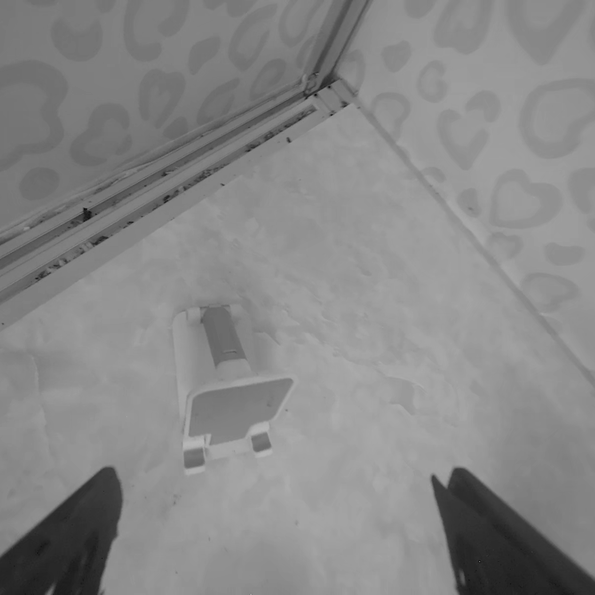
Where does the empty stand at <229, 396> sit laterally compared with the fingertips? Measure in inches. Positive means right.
-1.1

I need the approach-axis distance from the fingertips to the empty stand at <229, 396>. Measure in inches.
3.4

